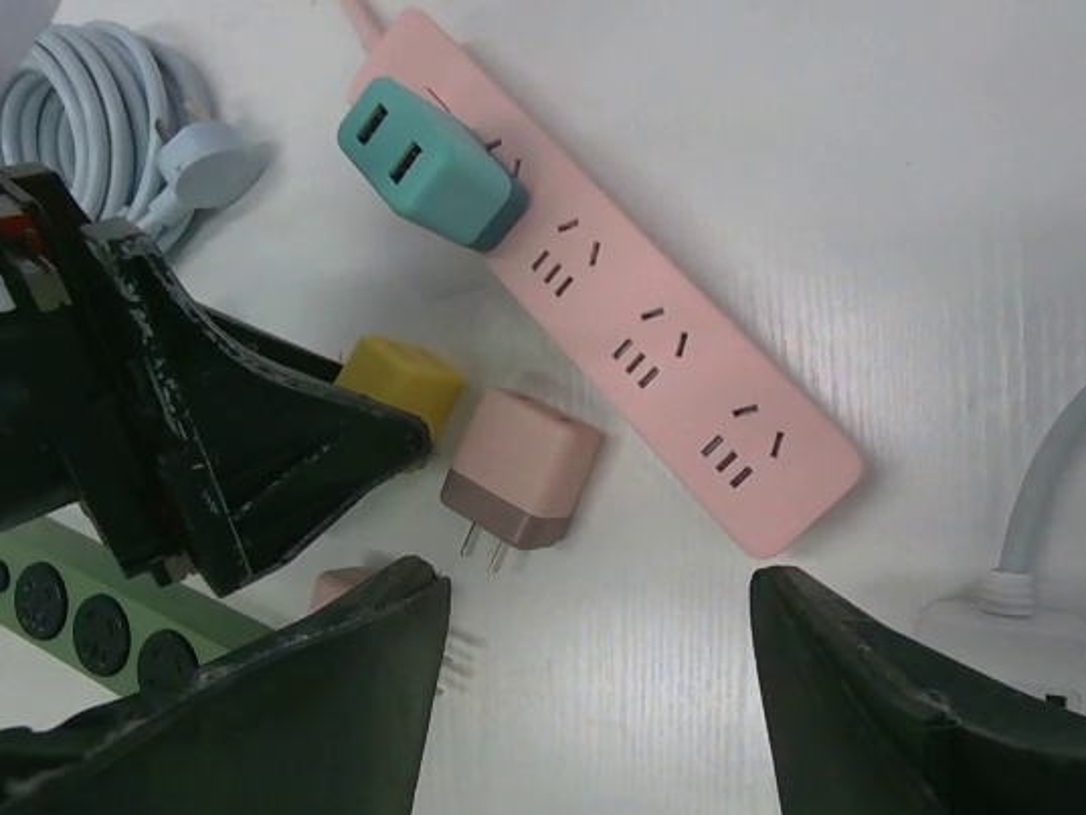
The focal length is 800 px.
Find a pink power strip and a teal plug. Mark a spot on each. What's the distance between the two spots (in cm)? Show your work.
Pink power strip: pixel (729, 423), depth ≈ 23.5 cm
Teal plug: pixel (419, 156), depth ≈ 22.3 cm
Difference across the image ≈ 11.6 cm
Depth difference = 23.5 - 22.3 = 1.2 cm
Total distance = sqrt(difference across the image^2 + depth difference^2) = sqrt(11.6^2 + 1.2^2) = 11.7 cm
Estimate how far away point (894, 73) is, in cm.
24.0
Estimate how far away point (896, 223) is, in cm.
24.1
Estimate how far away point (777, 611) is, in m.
0.128
